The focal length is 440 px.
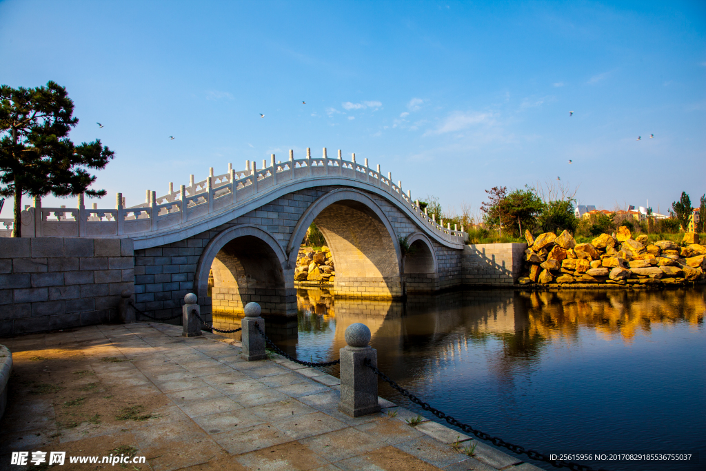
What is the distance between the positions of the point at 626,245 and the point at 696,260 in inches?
118

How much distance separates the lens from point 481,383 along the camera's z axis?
7.81 meters

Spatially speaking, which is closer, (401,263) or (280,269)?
(280,269)

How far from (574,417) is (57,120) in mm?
12429

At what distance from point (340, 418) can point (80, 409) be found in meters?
2.66

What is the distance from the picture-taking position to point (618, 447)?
210 inches

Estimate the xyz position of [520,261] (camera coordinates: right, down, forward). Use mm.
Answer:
(9861, 1498, 25594)

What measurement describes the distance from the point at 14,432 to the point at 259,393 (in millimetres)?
2229

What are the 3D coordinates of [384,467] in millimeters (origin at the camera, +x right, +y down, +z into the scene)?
(228, 1692, 3174)

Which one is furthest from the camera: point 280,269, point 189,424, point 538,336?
point 280,269

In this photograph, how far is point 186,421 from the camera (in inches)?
163

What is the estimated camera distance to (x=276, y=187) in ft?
48.8

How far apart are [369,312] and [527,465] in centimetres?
1477

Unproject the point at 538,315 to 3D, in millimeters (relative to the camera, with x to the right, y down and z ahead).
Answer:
(6500, 2798, 15242)

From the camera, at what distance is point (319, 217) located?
69.2 ft

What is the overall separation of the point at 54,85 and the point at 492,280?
22.6 m

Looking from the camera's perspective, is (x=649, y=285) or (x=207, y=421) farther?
(x=649, y=285)

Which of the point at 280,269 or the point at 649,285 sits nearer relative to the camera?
the point at 280,269

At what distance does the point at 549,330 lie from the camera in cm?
1248

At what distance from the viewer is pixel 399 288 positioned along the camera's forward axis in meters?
21.6

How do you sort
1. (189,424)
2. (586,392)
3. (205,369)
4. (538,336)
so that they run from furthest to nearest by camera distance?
(538,336)
(586,392)
(205,369)
(189,424)

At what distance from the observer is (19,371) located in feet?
18.7

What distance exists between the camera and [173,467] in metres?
3.24
